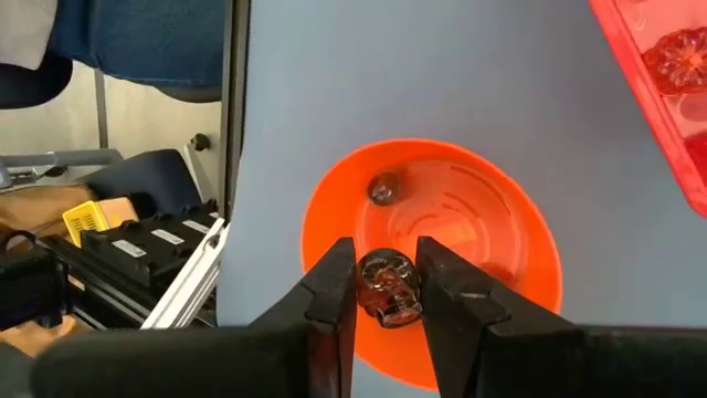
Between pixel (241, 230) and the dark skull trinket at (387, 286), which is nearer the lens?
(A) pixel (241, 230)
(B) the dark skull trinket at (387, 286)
(B) the dark skull trinket at (387, 286)
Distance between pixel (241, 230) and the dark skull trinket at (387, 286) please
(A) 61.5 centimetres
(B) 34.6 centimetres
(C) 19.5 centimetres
(C) 19.5 centimetres
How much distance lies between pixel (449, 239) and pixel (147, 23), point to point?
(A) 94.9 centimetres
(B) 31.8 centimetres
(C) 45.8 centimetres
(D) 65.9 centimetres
(C) 45.8 centimetres
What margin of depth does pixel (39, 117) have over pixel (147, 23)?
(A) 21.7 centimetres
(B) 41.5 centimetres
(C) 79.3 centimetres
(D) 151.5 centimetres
(D) 151.5 centimetres
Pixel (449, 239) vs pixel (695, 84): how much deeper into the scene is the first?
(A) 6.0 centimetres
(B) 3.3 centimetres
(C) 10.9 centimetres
(A) 6.0 centimetres
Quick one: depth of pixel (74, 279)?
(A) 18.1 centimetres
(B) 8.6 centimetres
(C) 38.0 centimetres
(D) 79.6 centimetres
(C) 38.0 centimetres
